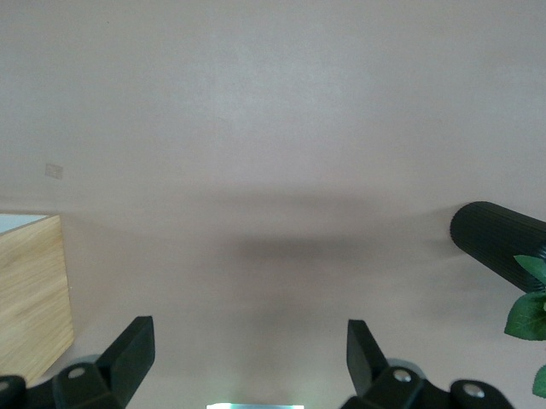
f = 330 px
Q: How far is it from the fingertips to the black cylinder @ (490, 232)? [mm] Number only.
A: 449
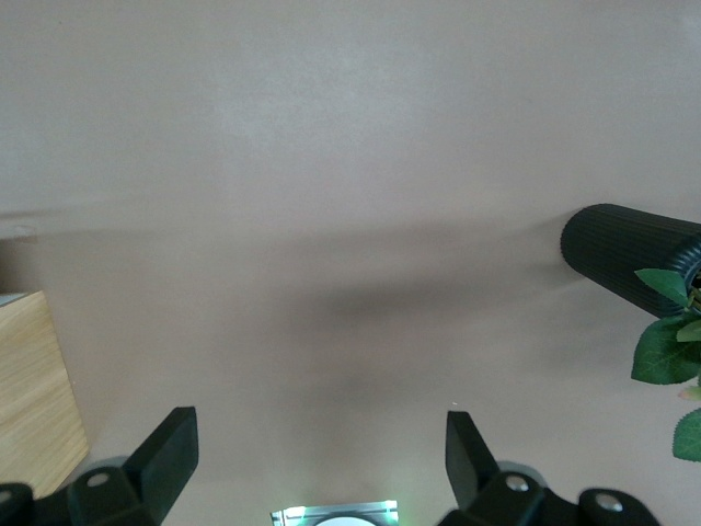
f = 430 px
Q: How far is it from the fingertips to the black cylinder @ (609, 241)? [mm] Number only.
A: 406
